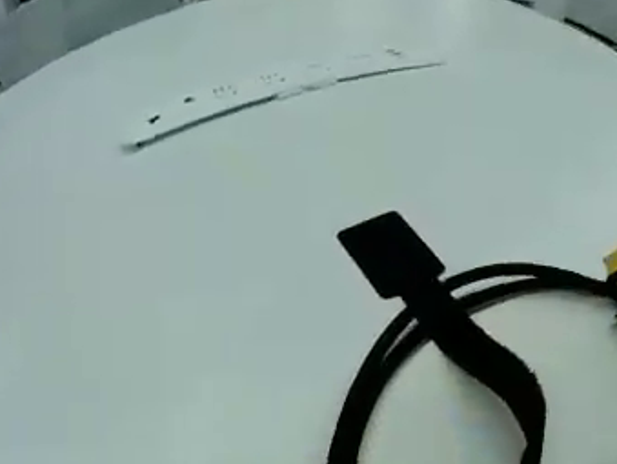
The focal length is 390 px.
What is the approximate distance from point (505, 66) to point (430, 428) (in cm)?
37.3

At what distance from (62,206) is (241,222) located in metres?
0.149

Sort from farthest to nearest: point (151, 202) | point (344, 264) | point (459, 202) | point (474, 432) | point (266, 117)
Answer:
point (266, 117) → point (151, 202) → point (459, 202) → point (344, 264) → point (474, 432)

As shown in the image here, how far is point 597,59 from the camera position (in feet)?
1.339

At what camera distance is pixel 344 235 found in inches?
7.40

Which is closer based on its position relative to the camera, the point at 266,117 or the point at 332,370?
the point at 332,370

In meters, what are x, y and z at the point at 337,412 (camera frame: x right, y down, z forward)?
(0.010, 0.065, 0.128)

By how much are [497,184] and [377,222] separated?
82 mm

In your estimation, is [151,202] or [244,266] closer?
[244,266]

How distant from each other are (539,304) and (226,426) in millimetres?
144

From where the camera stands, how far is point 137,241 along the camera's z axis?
202mm

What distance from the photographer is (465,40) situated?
40.0 centimetres

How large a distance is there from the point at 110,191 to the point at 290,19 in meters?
0.386

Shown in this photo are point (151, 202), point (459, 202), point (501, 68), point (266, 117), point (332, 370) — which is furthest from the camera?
point (501, 68)

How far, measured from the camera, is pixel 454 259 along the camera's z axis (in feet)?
0.564

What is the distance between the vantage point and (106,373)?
147 mm

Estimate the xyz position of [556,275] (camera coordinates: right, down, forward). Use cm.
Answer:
(11.6, 1.6, 15.4)

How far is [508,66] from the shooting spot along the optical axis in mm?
345

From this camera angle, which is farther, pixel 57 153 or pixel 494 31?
pixel 494 31

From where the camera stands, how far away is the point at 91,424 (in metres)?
0.130

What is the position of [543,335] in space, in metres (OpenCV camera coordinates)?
(0.101, 0.041, 0.139)

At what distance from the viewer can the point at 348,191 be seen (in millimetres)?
211

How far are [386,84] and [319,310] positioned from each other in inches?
8.86
